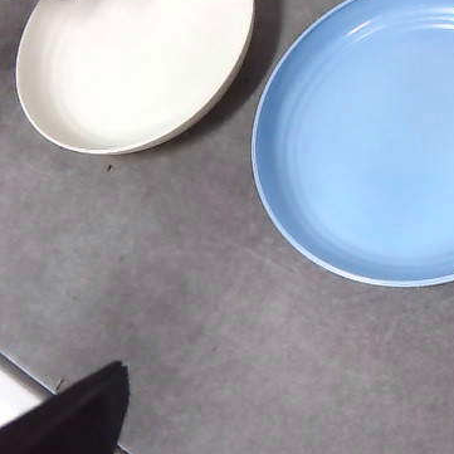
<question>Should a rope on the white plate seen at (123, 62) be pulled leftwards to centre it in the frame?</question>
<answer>No</answer>
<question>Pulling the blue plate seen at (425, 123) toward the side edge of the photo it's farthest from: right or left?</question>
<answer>Left</answer>
